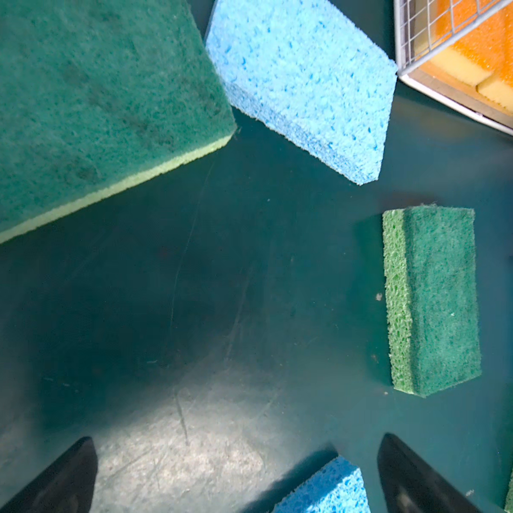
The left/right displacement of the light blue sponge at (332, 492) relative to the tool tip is 5.0 cm right.
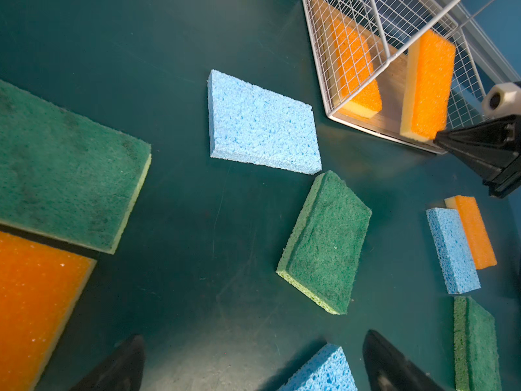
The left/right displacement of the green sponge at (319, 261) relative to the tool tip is 5.6 cm right.
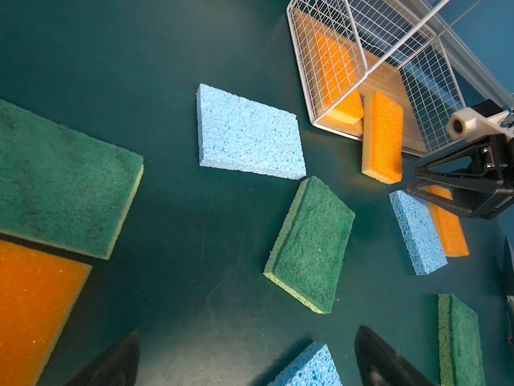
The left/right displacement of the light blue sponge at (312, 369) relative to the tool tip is 5.3 cm right.
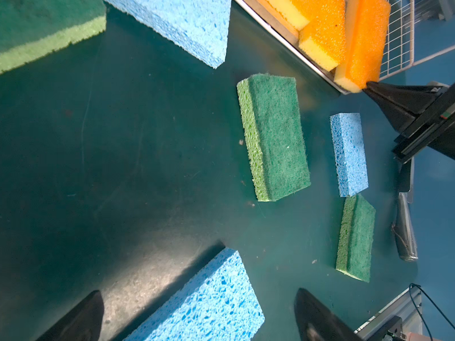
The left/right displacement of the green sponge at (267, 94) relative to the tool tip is 6.5 cm right.
